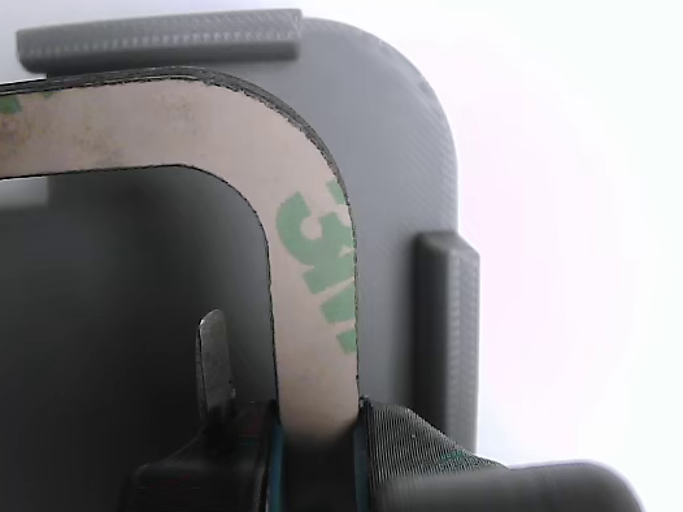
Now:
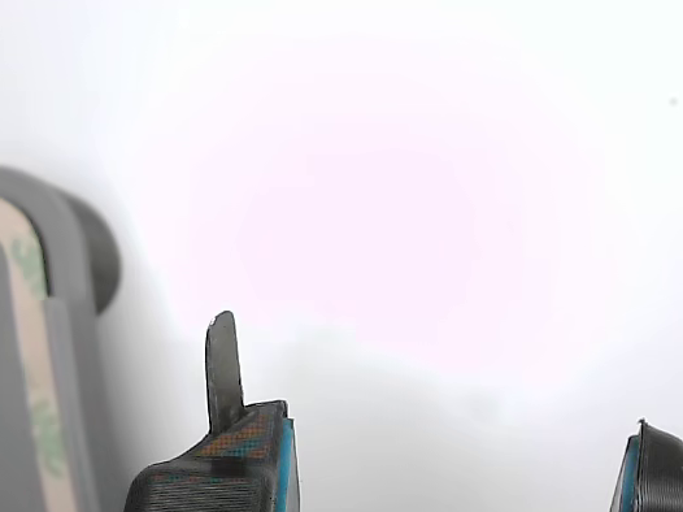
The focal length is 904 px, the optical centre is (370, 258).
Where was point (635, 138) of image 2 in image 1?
out of view
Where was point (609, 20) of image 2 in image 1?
out of view
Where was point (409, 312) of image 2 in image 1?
out of view
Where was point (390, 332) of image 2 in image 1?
out of view
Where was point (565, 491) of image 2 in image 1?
out of view
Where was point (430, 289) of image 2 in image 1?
out of view
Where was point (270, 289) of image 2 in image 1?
[587, 211]
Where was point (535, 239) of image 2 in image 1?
out of view
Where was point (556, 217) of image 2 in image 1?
out of view
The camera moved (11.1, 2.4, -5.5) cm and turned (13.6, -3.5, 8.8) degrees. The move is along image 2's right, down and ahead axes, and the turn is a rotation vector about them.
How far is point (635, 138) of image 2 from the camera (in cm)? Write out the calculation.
Match in image 1: out of view, so can't triangulate
Depth by eye ≈ 30.1 cm
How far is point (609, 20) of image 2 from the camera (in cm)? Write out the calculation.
Match in image 1: out of view, so can't triangulate
Depth by eye ≈ 30.2 cm
